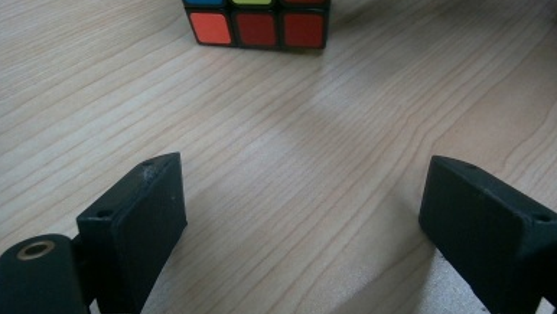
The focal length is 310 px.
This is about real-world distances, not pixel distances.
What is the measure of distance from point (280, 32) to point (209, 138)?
0.051 metres

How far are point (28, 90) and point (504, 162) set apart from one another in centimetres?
18.4

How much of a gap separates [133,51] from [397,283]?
136 mm

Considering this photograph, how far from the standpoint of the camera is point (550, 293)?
0.061 metres

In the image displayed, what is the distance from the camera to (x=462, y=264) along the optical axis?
76 millimetres

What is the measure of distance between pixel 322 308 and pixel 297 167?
4.5 cm

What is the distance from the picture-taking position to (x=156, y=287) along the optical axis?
0.296 feet

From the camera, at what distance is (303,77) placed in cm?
13.0

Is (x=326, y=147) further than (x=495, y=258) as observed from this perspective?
Yes

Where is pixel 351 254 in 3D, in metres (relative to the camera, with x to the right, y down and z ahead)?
(0.022, 0.030, 0.096)

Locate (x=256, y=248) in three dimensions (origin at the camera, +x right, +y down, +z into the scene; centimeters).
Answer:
(-0.7, 2.8, 9.6)

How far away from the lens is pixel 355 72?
131 millimetres

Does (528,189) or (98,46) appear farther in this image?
(98,46)

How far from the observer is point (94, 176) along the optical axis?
107 millimetres

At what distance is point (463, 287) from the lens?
0.301 ft

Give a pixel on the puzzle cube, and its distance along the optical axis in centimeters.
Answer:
(256,16), 12.0 centimeters

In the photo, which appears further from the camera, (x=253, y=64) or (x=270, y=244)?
(x=253, y=64)

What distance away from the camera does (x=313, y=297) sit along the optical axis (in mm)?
90
